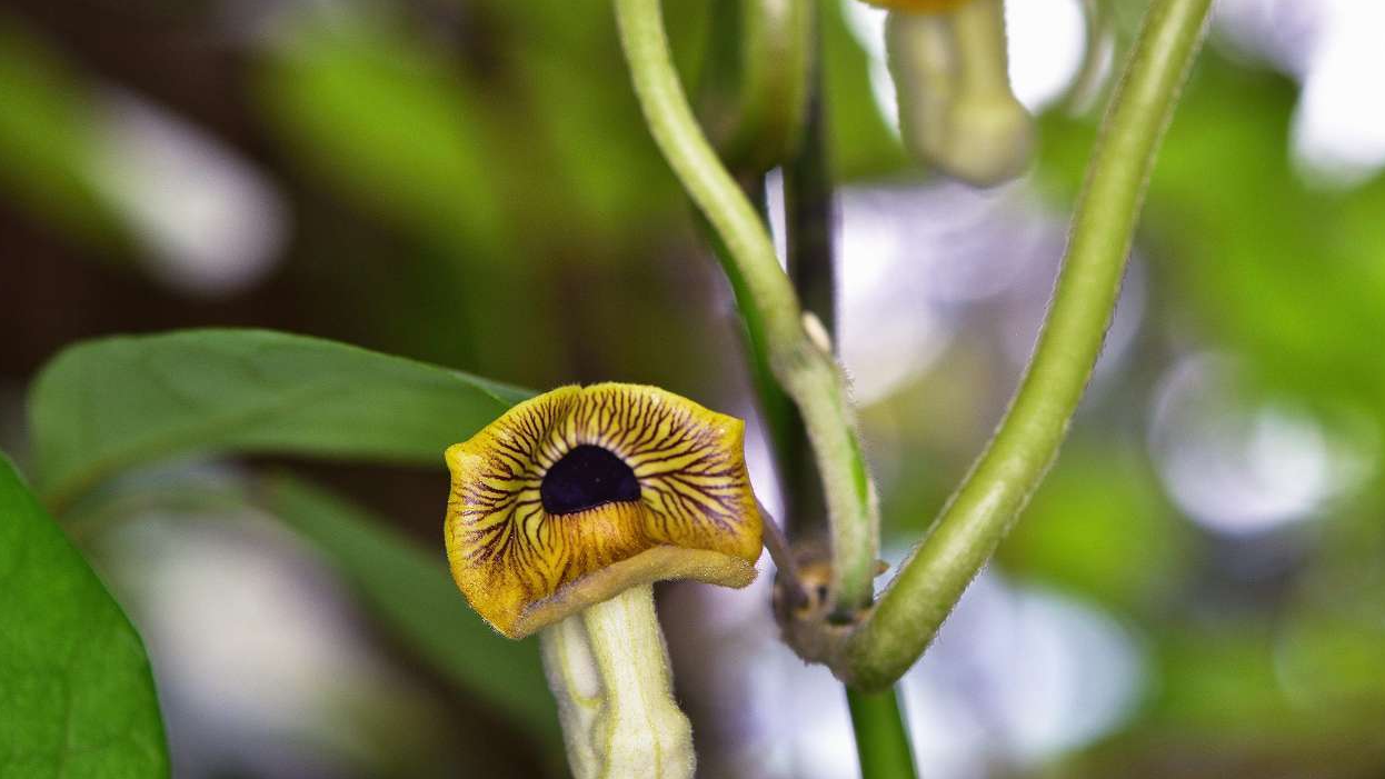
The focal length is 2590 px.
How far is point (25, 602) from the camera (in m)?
0.246
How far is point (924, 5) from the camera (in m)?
0.283
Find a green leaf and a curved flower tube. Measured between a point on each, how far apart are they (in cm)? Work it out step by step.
Green leaf: at (242, 403), depth ≈ 27.6 cm
Curved flower tube: at (604, 559), depth ≈ 23.4 cm
Offset across the image ≈ 4.3 cm
Depth offset = 27.6 - 23.4 = 4.2 cm
Straight-line distance = √(offset across the image² + depth offset²) = √(4.3² + 4.2²) = 6.0 cm
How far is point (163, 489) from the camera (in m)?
0.340
